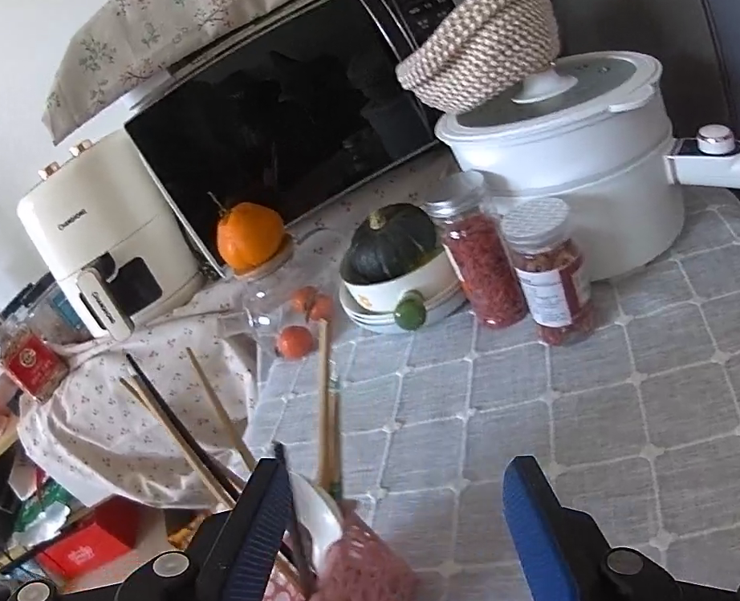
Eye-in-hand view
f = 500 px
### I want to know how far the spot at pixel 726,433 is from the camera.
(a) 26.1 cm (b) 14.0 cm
(a) 26.1 cm

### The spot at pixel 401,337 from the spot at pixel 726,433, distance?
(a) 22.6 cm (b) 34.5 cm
(b) 34.5 cm

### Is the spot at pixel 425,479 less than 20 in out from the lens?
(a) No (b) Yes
(b) Yes

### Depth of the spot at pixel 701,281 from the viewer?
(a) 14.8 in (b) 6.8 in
(a) 14.8 in

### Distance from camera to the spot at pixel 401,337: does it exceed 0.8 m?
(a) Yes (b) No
(b) No

